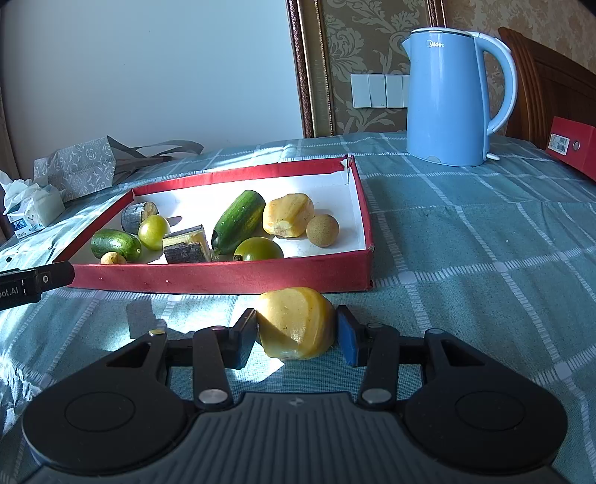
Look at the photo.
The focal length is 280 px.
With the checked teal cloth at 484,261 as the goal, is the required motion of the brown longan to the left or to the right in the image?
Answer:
right
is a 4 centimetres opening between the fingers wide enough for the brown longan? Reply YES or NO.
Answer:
YES
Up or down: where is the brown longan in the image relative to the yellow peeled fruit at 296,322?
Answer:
up
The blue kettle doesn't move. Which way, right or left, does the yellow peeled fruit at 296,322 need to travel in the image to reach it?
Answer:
right
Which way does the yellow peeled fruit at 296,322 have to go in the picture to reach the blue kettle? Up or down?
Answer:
up
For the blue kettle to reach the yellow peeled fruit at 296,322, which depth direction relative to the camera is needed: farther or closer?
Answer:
closer
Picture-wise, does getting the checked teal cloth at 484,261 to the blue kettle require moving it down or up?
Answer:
up
